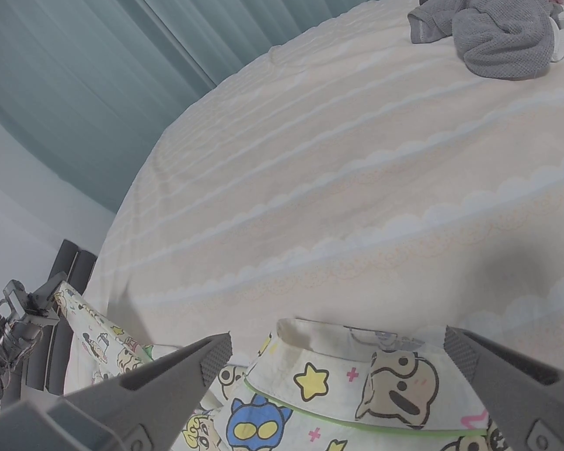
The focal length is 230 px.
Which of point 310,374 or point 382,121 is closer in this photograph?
point 310,374

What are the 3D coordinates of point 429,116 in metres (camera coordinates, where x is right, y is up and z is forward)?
(0.140, 0.110, 0.177)

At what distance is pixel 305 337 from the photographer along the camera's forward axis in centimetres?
14.8

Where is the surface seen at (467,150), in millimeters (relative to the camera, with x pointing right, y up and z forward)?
(145, 62, 135)

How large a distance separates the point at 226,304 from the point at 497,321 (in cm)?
21.5

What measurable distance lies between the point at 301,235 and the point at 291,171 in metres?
0.09

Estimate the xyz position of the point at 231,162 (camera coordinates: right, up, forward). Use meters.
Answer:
(-0.086, 0.103, 0.373)

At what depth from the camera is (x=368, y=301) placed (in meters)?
0.13

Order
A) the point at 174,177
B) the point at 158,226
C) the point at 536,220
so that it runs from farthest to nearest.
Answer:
the point at 174,177 → the point at 158,226 → the point at 536,220

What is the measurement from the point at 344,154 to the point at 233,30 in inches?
50.15

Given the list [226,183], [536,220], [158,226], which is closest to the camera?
[536,220]

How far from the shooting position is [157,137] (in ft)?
4.91

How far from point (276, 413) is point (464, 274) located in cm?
14.4

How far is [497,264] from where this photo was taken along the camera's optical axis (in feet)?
0.30

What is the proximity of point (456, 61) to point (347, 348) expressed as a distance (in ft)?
1.16

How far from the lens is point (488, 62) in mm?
142

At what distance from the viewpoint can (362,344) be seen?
123mm

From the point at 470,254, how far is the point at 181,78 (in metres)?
1.57

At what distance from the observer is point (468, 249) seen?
108 mm

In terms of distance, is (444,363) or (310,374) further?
(310,374)

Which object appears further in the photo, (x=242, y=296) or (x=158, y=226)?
(x=158, y=226)

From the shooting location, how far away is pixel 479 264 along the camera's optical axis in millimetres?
100

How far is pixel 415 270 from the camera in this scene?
12.4 cm
